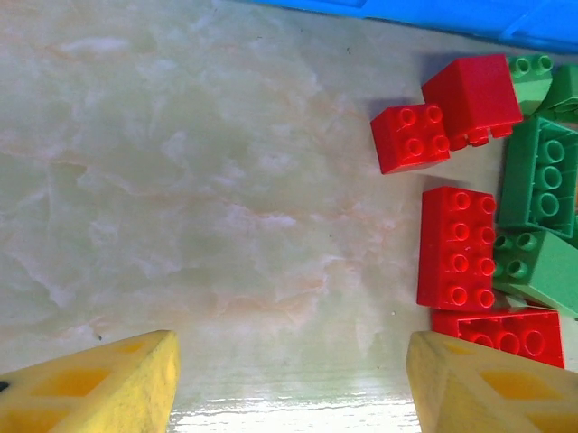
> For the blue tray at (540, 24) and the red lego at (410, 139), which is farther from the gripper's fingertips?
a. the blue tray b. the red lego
a.
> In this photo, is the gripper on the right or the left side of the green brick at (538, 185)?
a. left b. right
a.
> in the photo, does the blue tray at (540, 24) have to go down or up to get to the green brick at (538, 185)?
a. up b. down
b.
